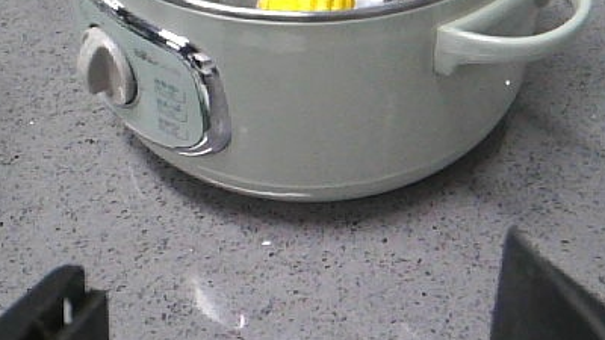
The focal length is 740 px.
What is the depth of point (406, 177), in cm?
36.6
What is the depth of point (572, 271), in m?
0.365
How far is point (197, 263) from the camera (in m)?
0.376
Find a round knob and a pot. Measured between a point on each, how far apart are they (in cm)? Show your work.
Round knob: pixel (102, 67), depth ≈ 35.1 cm
Pot: pixel (344, 105), depth ≈ 32.2 cm
Offset in the image plane ≈ 11.3 cm
Depth offset = 35.1 - 32.2 = 2.9 cm
Straight-line distance = √(offset in the image plane² + depth offset²) = √(11.3² + 2.9²) = 11.7 cm
